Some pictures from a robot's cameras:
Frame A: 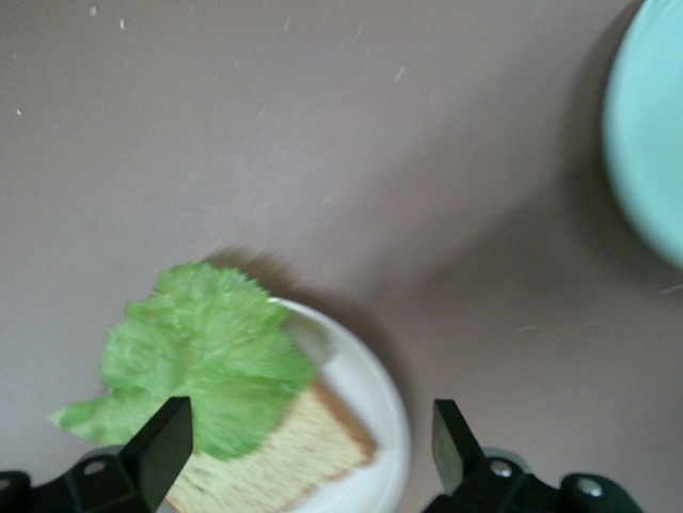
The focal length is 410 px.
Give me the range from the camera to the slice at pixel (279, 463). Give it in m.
Approximately 0.278 metres.
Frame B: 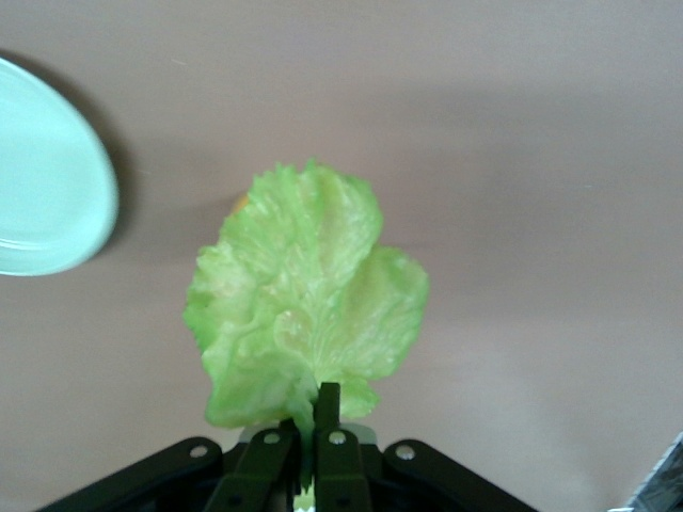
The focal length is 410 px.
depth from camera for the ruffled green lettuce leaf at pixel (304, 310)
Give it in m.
Approximately 0.143 metres.
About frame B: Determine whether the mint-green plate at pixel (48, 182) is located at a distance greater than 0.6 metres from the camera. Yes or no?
No.
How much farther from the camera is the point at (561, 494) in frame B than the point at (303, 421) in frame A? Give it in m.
0.486 metres.
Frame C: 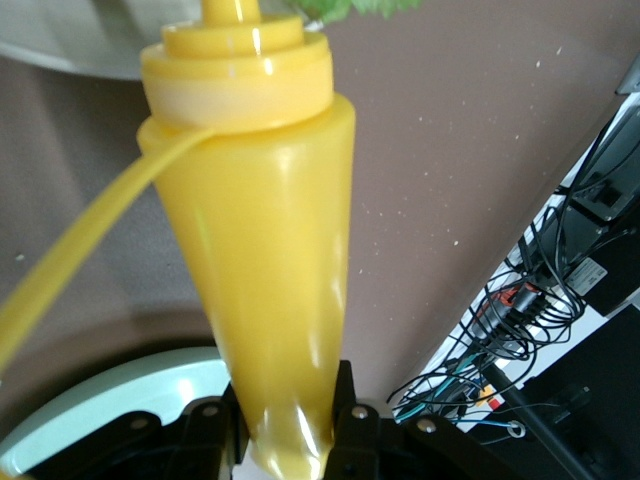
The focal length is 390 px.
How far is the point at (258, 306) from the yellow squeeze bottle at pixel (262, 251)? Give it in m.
Approximately 0.015 metres.
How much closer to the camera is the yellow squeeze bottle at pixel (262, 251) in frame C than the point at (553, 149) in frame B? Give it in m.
0.330 metres.
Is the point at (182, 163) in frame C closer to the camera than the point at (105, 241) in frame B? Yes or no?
Yes.
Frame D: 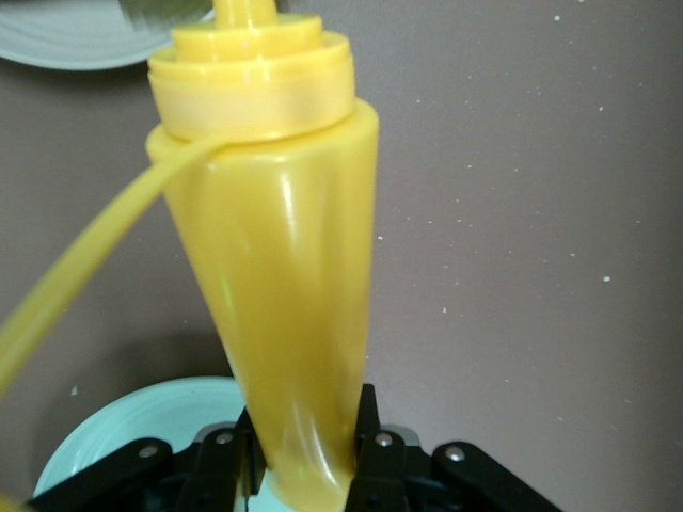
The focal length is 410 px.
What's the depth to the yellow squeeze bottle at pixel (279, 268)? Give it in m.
Approximately 0.078 metres.
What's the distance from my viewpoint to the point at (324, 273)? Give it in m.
Approximately 0.086 metres.
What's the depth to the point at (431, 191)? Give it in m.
Approximately 0.267 metres.
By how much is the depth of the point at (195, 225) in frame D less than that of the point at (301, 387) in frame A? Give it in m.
0.185 metres.
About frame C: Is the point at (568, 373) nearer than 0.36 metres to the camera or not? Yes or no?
No.
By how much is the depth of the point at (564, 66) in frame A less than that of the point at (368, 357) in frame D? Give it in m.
0.050 metres.
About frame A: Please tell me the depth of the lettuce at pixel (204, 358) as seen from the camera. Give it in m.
Approximately 0.255 metres.
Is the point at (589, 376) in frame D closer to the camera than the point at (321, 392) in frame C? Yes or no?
No.
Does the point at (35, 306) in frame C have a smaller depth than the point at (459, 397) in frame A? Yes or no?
Yes.
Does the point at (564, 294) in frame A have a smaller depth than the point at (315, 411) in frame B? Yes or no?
No.
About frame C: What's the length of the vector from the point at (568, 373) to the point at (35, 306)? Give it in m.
Approximately 0.912 metres.
